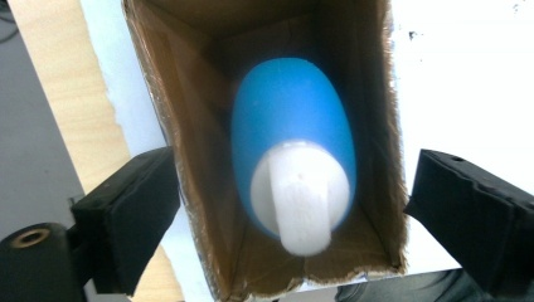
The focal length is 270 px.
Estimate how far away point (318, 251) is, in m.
0.084
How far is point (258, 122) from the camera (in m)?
0.108
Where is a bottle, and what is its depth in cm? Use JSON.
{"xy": [294, 155], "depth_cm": 8.7}
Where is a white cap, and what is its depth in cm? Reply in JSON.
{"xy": [299, 186], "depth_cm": 8.2}
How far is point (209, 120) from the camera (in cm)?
17.4
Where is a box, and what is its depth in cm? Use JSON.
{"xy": [203, 39], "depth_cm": 20.1}
